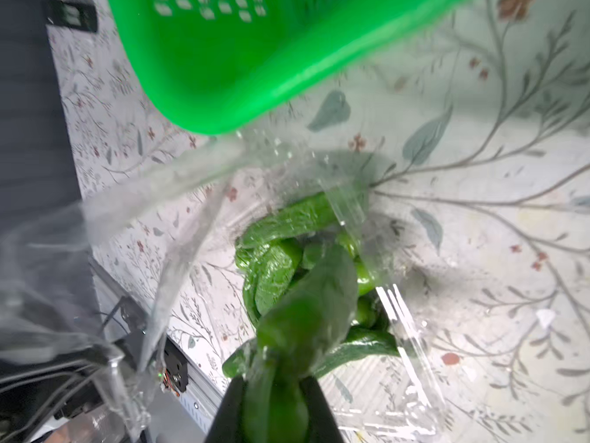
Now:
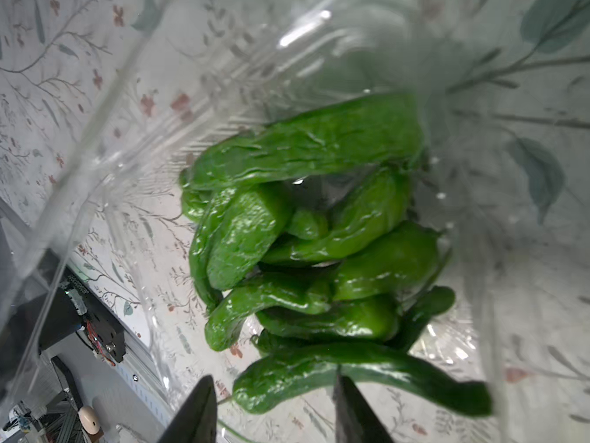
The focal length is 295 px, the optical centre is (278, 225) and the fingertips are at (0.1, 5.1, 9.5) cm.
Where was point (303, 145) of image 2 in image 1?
[299, 217]
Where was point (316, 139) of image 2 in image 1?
[305, 213]
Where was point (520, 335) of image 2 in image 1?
[448, 329]
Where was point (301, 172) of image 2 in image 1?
[300, 232]
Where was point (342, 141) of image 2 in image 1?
[318, 213]
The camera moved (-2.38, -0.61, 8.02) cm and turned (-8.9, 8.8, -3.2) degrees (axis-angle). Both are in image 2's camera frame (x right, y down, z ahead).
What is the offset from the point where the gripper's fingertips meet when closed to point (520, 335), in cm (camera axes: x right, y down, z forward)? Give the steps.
In image 1: (448, 329)
Lens distortion: small
Corrected for the turn = (448, 329) rotated by (8.9, -8.8, 3.2) degrees = (383, 282)
Disparity in x = 383 − 520 = -137 px
Pixels from centre = 383 − 278 = 105 px
Depth = (focal length × move right − pixels from centre × move ahead) ÷ disparity = (295 × (-2.38) − 105 × 8.02) ÷ (-137) = (-702.1 − 842.1) ÷ (-137) = -1544.2 ÷ (-137) = 11.3 cm
Right of the camera ≈ 9.4 cm
Down from the camera ≈ 3.9 cm
Offset = (right, down, depth) − fingertips = (9.4, 3.9, 11.3) − (0.1, 5.1, 9.5) = (9.3, -1.2, 1.8) cm
Is that point where the fingertips would close? no
